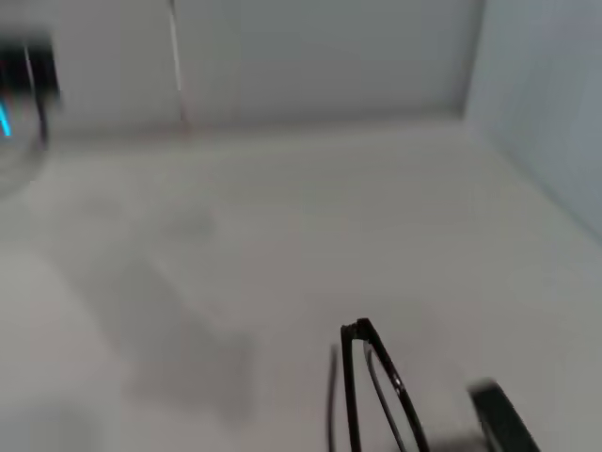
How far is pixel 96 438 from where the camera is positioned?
1.430ft

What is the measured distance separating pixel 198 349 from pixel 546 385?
0.993 feet

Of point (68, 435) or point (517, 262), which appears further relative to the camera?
point (517, 262)

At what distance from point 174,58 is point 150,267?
0.272m

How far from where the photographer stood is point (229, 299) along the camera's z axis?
56.0cm

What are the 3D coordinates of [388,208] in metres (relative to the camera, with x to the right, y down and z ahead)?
(0.096, -0.022, 0.676)

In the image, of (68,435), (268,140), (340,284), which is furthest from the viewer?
(268,140)

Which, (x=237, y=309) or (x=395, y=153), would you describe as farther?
(x=395, y=153)

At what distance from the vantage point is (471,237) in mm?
659

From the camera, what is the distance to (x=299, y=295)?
0.571 m

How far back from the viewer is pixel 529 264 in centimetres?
62.1

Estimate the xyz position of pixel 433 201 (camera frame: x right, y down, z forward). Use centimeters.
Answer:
(15.5, -3.3, 70.5)

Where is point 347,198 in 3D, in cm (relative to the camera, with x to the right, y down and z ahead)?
(5.0, -3.7, 71.4)

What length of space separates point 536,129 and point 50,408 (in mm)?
603

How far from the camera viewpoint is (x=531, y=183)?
729 mm

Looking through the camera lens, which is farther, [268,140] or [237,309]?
[268,140]

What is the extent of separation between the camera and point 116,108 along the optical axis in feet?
2.358

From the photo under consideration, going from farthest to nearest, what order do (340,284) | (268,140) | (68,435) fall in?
(268,140) > (340,284) > (68,435)

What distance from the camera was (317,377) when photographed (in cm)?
49.1

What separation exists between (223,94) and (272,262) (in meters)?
0.259

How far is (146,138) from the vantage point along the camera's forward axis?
2.600 ft

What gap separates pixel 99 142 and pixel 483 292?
0.530m
